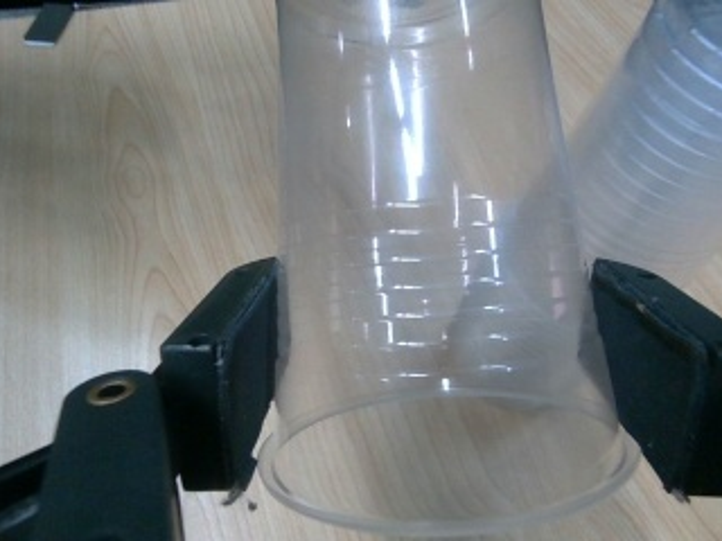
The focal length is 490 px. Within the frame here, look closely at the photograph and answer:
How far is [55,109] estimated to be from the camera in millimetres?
327

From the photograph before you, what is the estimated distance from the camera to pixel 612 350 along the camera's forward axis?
0.08 meters

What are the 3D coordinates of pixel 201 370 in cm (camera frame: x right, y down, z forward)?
(-2.2, 1.4, 6.8)

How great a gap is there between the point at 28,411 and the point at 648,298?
25.6cm

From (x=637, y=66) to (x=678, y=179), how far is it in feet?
0.10

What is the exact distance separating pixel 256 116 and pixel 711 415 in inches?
12.63

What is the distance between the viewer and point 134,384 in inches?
2.72

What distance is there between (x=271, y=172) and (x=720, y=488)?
0.921 ft

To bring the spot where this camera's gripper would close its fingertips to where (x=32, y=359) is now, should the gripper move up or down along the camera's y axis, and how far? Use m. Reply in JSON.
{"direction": "down", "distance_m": 0.036}

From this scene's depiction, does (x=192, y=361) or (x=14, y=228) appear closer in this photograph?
(x=192, y=361)

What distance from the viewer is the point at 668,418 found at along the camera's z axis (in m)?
0.07

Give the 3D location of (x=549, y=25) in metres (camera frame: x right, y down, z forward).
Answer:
(0.164, -0.213, 0.415)

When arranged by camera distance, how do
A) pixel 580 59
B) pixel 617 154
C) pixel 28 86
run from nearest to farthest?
1. pixel 617 154
2. pixel 28 86
3. pixel 580 59

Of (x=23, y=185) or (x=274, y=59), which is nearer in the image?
(x=23, y=185)

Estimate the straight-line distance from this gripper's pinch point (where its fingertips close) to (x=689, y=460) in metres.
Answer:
0.06

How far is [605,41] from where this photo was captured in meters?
0.41

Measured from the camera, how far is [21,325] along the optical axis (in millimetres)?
250

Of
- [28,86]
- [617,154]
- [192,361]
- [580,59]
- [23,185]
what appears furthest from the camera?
[580,59]

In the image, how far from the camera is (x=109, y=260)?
272 mm

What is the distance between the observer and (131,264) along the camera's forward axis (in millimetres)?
271

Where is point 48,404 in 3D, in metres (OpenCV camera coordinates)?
(-0.142, 0.061, 0.231)

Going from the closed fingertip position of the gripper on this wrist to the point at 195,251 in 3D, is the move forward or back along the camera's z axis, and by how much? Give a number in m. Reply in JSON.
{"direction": "forward", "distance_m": 0.166}

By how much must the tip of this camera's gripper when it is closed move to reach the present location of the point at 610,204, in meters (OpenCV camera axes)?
(0.053, -0.025, 0.018)

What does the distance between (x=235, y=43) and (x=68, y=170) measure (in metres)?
0.15

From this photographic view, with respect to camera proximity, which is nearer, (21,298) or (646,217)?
(646,217)

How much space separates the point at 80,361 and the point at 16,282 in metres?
0.06

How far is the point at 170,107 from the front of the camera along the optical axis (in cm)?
33.5
